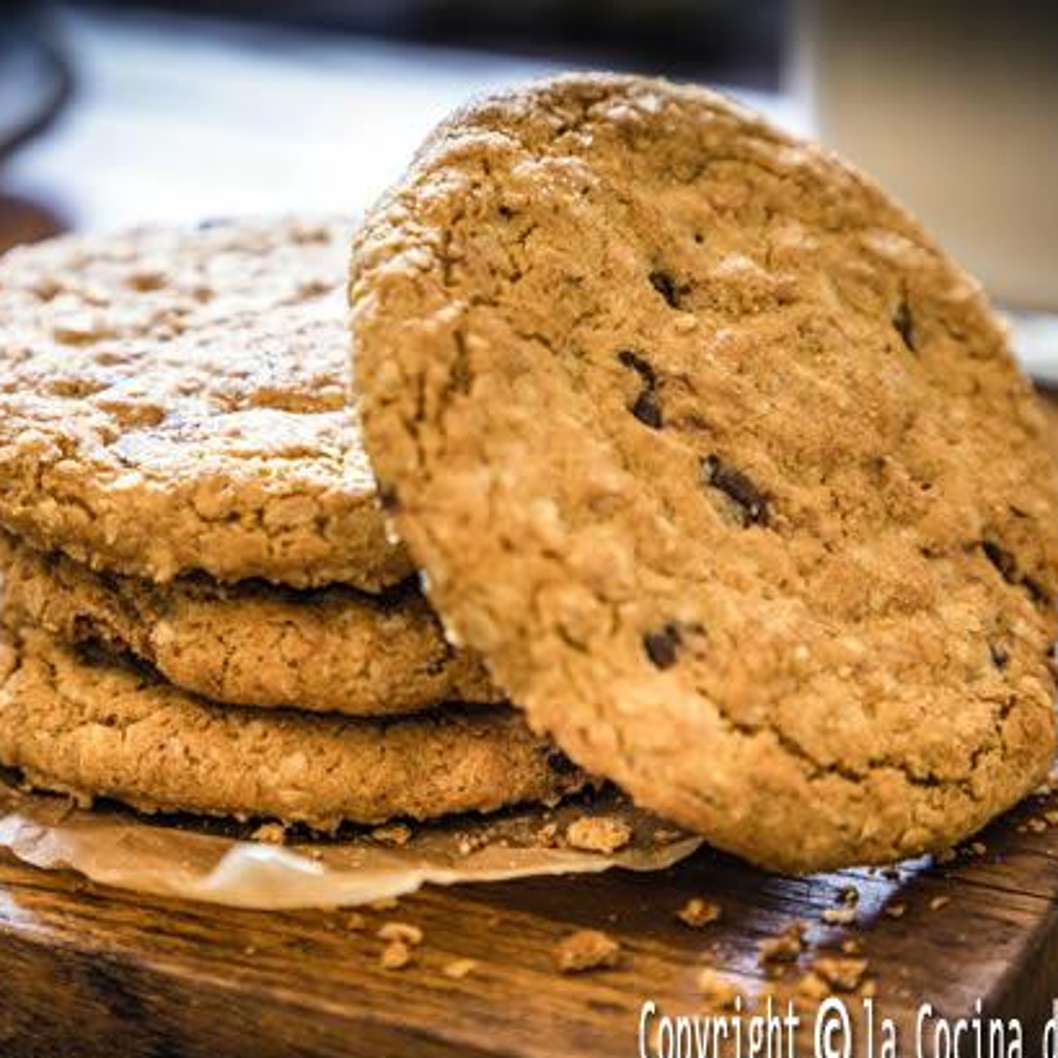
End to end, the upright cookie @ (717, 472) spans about 0.084 metres.
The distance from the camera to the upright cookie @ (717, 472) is 0.284 metres.
